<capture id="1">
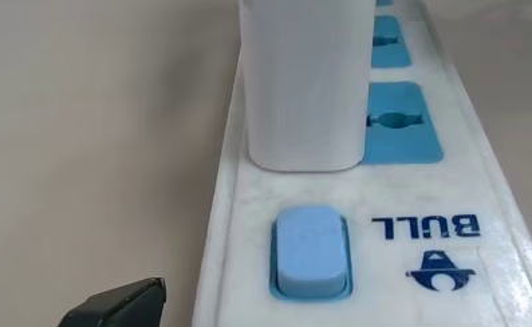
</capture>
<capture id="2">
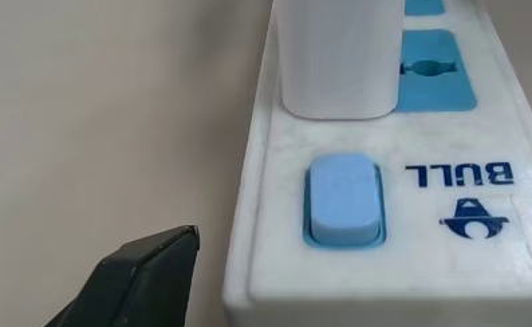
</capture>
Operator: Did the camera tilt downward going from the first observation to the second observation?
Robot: yes
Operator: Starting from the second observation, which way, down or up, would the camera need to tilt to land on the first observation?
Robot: up
